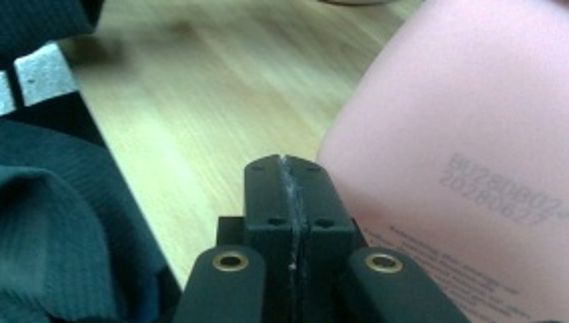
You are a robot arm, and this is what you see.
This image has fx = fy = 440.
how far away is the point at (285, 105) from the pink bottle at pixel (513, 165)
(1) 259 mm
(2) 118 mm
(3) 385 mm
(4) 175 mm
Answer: 2
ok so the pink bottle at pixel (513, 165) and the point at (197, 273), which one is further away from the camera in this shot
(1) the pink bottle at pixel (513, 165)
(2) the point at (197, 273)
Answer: 1
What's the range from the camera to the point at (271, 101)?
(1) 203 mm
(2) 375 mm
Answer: 1
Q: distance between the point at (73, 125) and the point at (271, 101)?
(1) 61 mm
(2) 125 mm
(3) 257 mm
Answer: 2
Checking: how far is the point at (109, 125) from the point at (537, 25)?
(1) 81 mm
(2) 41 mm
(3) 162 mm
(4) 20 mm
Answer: 3
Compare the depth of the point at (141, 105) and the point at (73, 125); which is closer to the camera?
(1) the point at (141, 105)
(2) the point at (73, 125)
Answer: 1
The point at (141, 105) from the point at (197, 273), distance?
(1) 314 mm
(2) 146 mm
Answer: 2
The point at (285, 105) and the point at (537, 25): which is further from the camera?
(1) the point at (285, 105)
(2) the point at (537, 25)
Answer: 1
